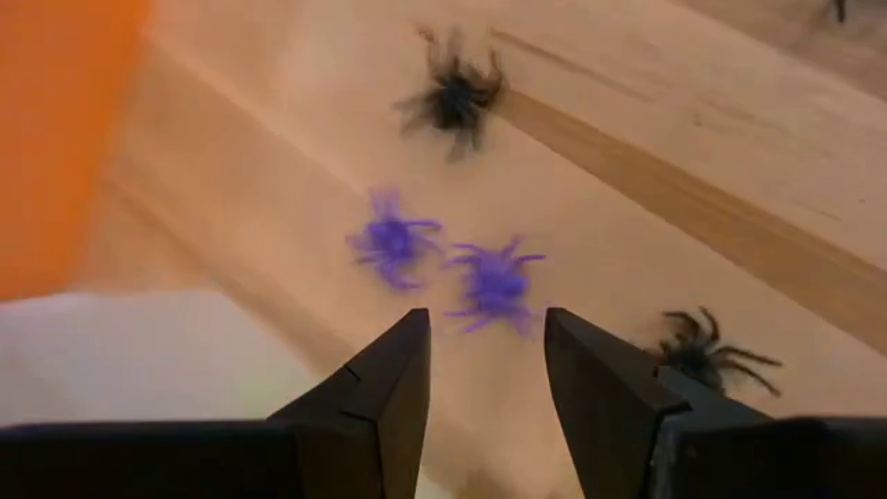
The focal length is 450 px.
How far am I from the purple spider @ (495, 283), measured at the fingertips? (in cm) -> It's 2.6 cm.
